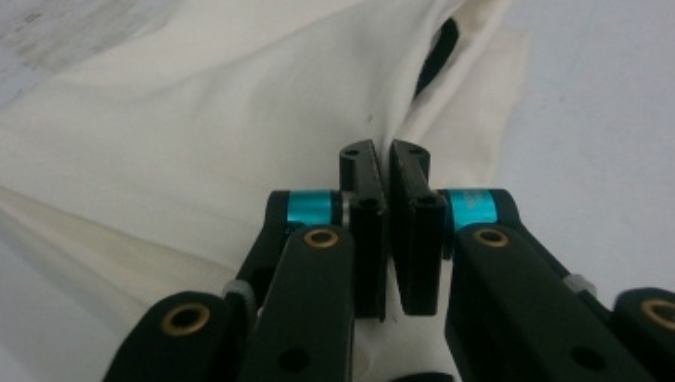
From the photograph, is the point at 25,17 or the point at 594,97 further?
the point at 25,17

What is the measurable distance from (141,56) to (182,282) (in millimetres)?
120

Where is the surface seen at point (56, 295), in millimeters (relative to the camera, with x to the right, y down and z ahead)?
(-94, 35, 135)

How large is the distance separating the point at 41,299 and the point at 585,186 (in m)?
0.20

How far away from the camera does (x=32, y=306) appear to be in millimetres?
134

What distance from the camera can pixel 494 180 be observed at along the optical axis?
0.501ft

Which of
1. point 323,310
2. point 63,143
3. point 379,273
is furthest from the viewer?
point 63,143

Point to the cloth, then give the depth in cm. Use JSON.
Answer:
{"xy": [178, 130], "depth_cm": 16.5}

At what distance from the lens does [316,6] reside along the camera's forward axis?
19.6 centimetres

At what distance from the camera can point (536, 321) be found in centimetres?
5.3

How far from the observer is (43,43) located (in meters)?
0.20

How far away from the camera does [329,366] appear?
47 mm

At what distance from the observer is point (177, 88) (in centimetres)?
17.5

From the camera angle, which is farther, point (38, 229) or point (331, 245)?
point (38, 229)

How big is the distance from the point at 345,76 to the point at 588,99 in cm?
10.7

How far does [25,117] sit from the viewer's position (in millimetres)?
176

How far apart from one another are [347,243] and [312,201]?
2.0 centimetres

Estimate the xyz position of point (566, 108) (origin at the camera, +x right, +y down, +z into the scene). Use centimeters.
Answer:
(9.9, -3.6, 17.1)
